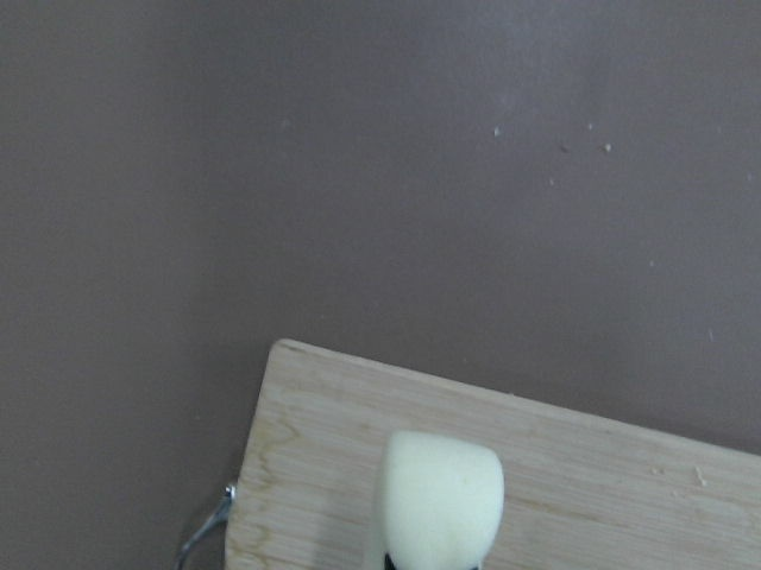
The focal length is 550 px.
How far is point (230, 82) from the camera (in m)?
0.25
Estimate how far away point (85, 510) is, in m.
0.24
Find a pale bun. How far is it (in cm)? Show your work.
Pixel: (439, 493)
Endpoints: (375, 496), (499, 522)
Span in pixels = sqrt((499 - 375)^2 + (522 - 496)^2) = 127 px
True span ≈ 3.5 cm
Depth = focal length * true span / span in pixels = 550 * 3.5 / 127 = 15.2 cm
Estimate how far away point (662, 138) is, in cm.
25.3
